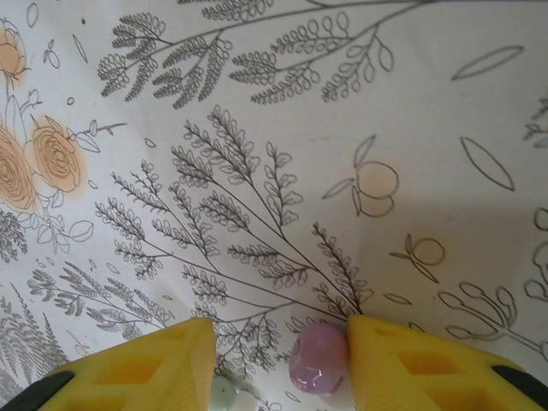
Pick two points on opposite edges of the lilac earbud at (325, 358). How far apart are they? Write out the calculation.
True span: about 1.6 cm
Edge pixels: (290, 358), (347, 358)
Span in pixels = 347 - 290 = 57 px
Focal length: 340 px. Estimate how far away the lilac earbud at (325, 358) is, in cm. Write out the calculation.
Depth = focal length * true span / span in pixels = 340 * 1.6 / 57 = 9.5 cm
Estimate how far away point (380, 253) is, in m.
0.08
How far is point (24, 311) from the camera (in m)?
0.20
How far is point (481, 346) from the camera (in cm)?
7.9
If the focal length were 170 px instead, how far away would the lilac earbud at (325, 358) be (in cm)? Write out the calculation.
Depth = focal length * true span / span in pixels = 170 * 1.6 / 57 = 4.8 cm
